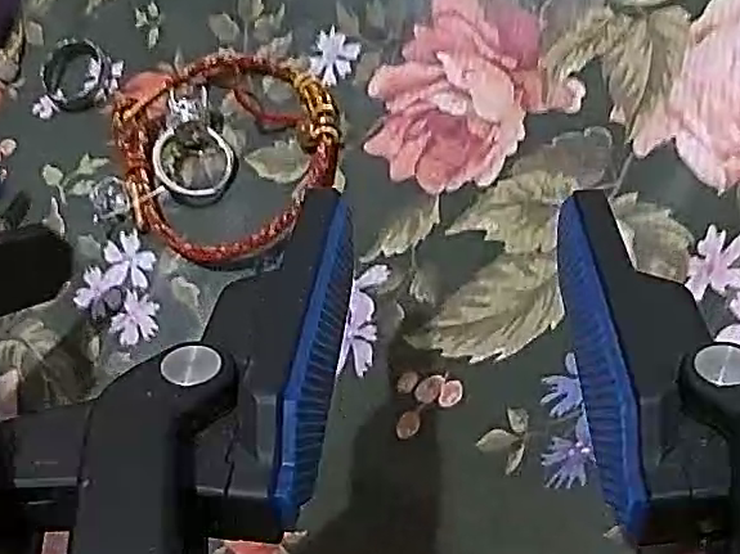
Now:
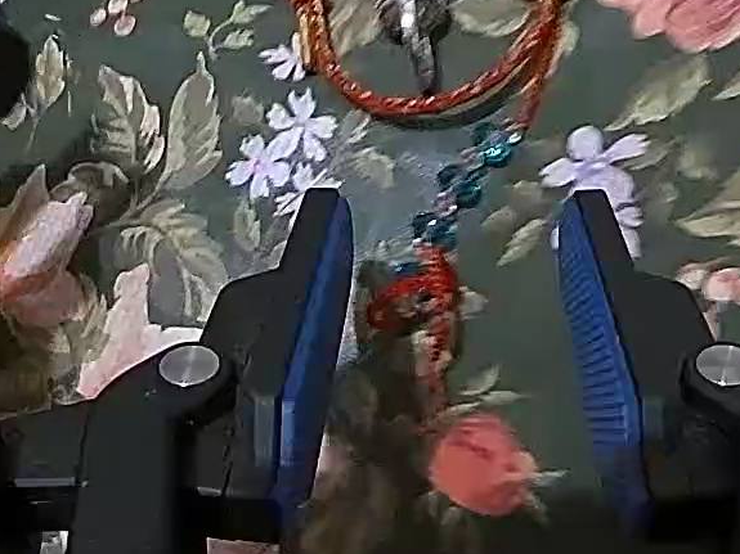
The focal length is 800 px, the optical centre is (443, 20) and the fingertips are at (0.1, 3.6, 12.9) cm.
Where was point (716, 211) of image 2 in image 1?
[432, 329]
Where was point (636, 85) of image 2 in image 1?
[386, 223]
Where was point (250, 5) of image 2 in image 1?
[93, 159]
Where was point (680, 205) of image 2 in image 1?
[406, 323]
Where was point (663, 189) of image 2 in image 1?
[395, 310]
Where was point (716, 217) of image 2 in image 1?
[431, 334]
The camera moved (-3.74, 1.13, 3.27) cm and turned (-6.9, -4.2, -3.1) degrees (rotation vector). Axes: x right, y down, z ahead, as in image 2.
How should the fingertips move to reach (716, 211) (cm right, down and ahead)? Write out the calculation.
Same point in image 1: (432, 329)
Lens distortion: noticeable, but triangulation still works here
Without the rotation = (432, 329) rotated by (6.9, 4.2, 3.1) degrees = (476, 224)
Disparity in x = 476 − 716 = -240 px
Pixels from centre = 476 − 443 = 33 px
Depth = (focal length × move right − pixels from centre × move ahead) ÷ disparity = (800 × (-3.74) − 33 × 3.27) ÷ (-240) = (-2992 − 107.91) ÷ (-240) = -3099.91 ÷ (-240) = 12.9 cm
Right of the camera ≈ 4.7 cm
Down from the camera ≈ 3.3 cm
From the fingertips = (right, down, depth) − fingertips = (4.7, 3.3, 12.9) − (0.1, 3.6, 12.9) = (4.6, -0.3, 0.0) cm
Between the fingers? maybe
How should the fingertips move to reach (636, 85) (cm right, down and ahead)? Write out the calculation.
Same point in image 1: (386, 223)
Lens distortion: small
Without the rotation = (386, 223) rotated by (6.9, 4.2, 3.1) degrees = (437, 121)
Disparity in x = 437 − 636 = -199 px
Pixels from centre = 437 − 443 = -6 px
Depth = (focal length × move right − pixels from centre × move ahead) ÷ disparity = (800 × (-3.74) − (-6) × 3.27) ÷ (-199) = (-2992 − (-19.62)) ÷ (-199) = -2972.38 ÷ (-199) = 14.9 cm
Right of the camera = (x − centre x) × depth ÷ focal length = (636 − 443) × 14.9 ÷ 800 = 3.6 cm
Down from the camera = (y − centre y) × depth ÷ focal length = (85 − 20) × 14.9 ÷ 800 = 1.2 cm
From the fingertips = (right, down, depth) − fingertips = (3.6, 1.2, 14.9) − (0.1, 3.6, 12.9) = (3.5, -2.4, 2.0) cm
Between the fingers? no
